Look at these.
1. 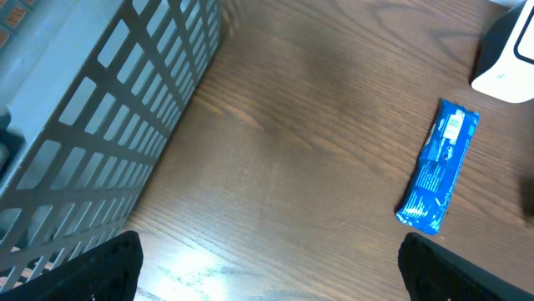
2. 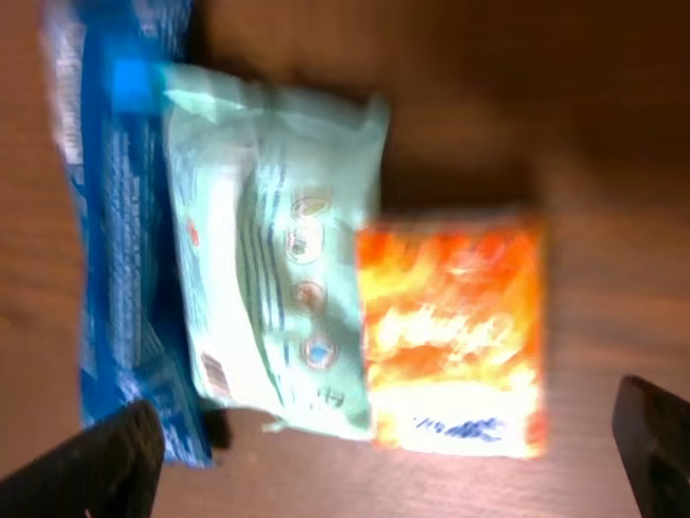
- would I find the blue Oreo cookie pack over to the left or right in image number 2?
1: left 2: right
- 1
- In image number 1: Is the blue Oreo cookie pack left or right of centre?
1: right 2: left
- 1
